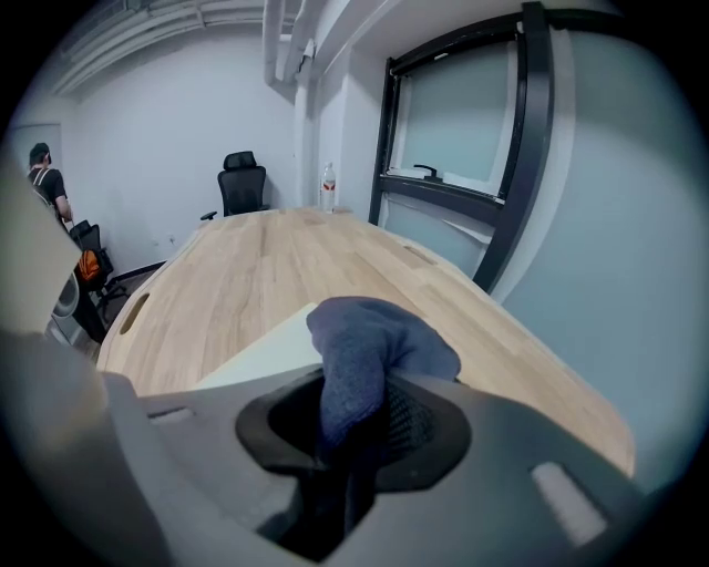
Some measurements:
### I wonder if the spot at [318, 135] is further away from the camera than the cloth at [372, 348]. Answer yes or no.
Yes

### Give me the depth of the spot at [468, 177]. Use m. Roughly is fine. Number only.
0.60

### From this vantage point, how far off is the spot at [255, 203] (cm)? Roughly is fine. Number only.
153

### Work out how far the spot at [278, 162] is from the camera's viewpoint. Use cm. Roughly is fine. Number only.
154

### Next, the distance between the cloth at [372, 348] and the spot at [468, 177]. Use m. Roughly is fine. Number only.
0.88

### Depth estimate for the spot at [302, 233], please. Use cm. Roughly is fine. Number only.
51

